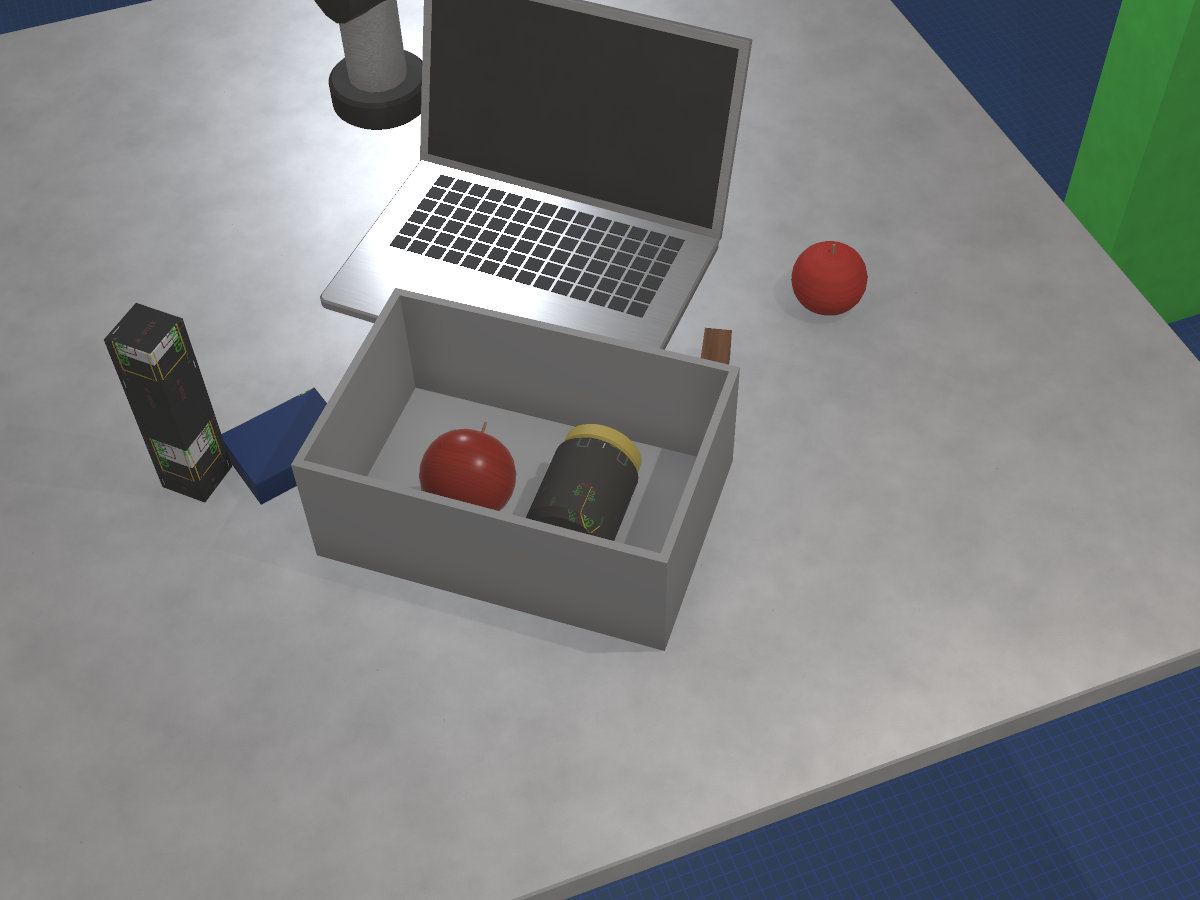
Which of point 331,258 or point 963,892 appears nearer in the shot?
point 331,258

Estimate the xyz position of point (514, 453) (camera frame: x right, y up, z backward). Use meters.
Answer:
(-0.074, -0.003, -1.307)

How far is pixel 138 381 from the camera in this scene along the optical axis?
117.6cm

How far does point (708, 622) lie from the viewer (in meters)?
1.198

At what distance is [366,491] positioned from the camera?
114.7 centimetres

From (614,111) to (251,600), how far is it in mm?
571

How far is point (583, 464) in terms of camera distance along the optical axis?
1.205 metres

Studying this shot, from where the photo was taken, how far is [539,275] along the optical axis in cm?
143.0

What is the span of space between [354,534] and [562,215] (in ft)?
1.439

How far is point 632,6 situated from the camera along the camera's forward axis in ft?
5.645

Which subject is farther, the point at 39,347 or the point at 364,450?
the point at 39,347

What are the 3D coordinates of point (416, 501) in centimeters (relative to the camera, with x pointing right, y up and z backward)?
(-13.8, -3.9, -113.5)

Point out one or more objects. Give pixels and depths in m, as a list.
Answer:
- laptop (560, 168): 1.483 m

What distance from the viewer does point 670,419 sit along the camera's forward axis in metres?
1.274

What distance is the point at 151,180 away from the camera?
1.547 m

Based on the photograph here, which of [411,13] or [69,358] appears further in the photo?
[411,13]

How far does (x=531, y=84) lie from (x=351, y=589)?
0.532m

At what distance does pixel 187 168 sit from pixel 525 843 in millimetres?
831
